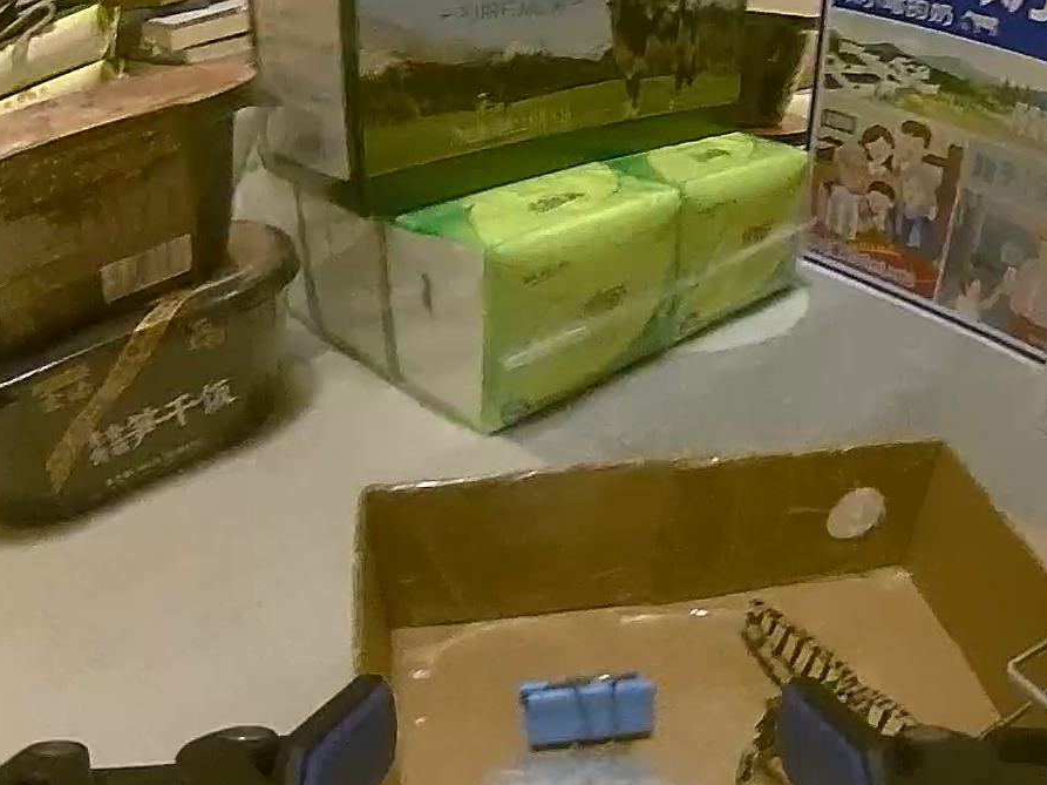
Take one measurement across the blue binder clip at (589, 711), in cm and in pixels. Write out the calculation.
Real size: about 4.1 cm
Opposite edges: (522, 718), (655, 705)
Size in the image = sqrt((655 - 522)^2 + (718 - 705)^2) = 134 px
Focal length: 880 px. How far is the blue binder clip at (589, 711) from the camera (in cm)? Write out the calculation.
Depth = focal length * real size / size in the image = 880 * 4.1 / 134 = 26.9 cm
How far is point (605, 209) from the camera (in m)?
0.398
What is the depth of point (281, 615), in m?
0.312
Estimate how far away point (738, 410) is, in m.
0.436
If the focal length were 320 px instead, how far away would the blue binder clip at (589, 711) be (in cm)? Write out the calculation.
Depth = focal length * real size / size in the image = 320 * 4.1 / 134 = 9.8 cm
